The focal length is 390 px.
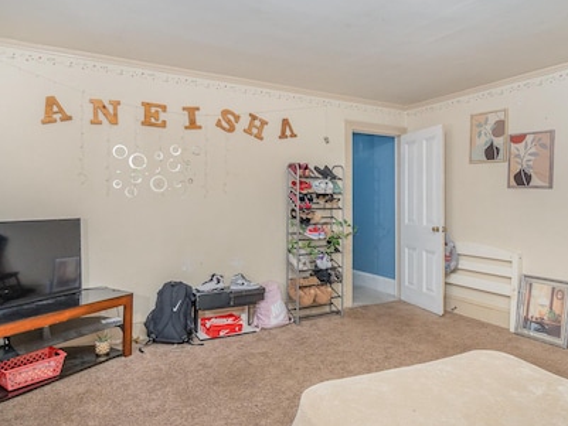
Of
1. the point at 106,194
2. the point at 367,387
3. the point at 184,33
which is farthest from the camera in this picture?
the point at 106,194

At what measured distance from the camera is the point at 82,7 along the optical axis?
99.3 inches

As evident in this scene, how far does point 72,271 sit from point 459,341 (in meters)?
3.20

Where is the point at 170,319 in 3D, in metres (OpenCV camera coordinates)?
(-0.94, 0.90, 3.39)

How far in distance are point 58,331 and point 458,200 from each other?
12.8ft

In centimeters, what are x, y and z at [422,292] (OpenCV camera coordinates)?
(160, 90, 431)

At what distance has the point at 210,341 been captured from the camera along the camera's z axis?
11.2ft

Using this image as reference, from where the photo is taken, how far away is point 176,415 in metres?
2.26

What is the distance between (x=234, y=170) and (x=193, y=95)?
779 millimetres

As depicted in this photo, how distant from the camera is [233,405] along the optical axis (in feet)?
7.69

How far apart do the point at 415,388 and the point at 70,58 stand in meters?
3.45

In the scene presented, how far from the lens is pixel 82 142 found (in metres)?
3.33

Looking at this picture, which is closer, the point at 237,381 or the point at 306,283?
the point at 237,381

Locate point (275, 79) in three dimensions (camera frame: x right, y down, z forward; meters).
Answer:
(-0.06, -1.30, 3.86)

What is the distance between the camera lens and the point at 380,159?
517 cm

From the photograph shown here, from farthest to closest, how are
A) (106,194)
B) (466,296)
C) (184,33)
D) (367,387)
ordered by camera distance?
(466,296), (106,194), (184,33), (367,387)

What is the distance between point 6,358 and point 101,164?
1552mm

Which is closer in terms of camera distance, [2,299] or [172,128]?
[2,299]

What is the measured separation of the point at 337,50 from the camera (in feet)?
9.91

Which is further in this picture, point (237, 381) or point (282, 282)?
point (282, 282)

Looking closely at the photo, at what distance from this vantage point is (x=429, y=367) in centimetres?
150

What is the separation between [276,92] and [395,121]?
5.26 feet

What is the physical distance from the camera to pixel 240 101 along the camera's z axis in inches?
154
